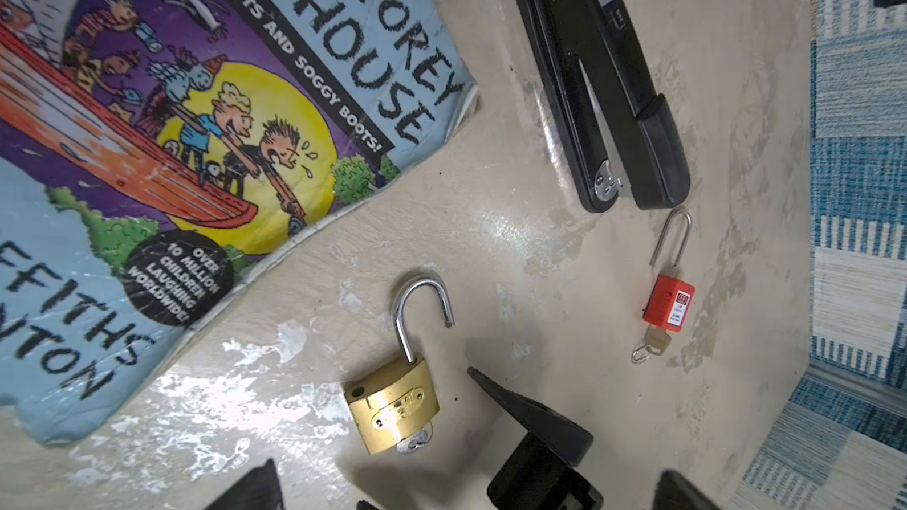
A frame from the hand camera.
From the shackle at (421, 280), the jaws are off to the right as seen in the photo.
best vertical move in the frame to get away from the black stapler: down
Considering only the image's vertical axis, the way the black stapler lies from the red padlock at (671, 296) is up.
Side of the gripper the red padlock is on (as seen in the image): right
